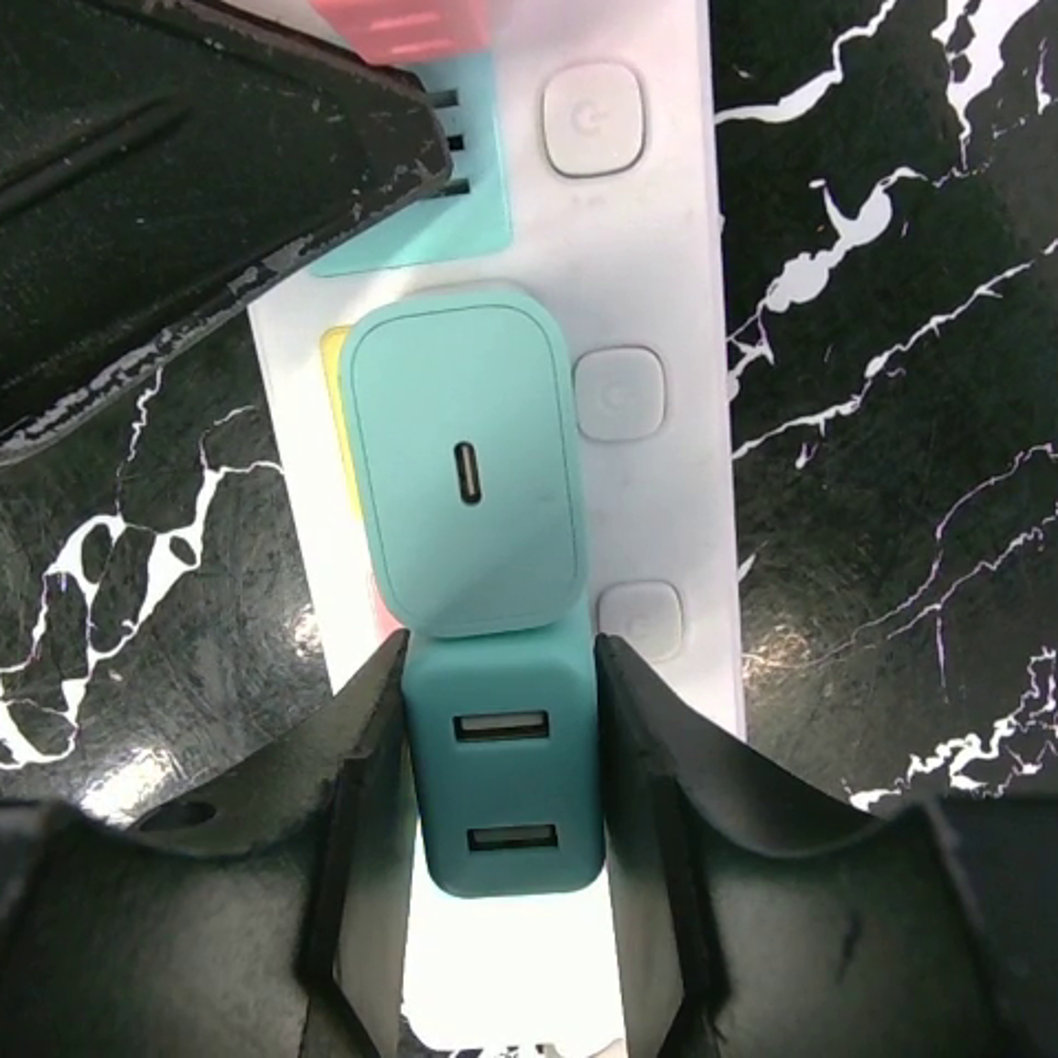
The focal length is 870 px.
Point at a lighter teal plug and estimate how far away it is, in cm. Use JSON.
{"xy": [468, 468], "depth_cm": 11.0}
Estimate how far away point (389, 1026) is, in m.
0.111
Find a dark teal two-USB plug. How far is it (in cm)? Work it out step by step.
Pixel: (505, 776)
Opposite edges: (447, 296), (511, 894)
Span in pixels = √((511 − 447)² + (894 − 296)²) = 601 px
True span ≈ 8.2 cm
Distance = focal length × true span / span in pixels = 870 × 8.2 / 601 = 11.9 cm
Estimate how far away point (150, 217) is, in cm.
10.6
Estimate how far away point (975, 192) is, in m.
0.158
